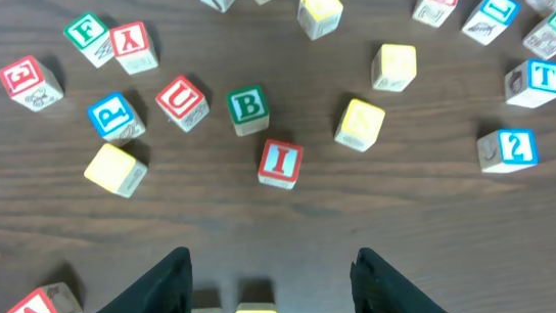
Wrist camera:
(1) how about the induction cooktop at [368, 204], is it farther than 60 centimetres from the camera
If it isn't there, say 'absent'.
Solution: absent
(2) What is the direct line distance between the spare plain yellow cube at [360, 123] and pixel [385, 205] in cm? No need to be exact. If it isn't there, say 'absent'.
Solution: approximately 7 centimetres
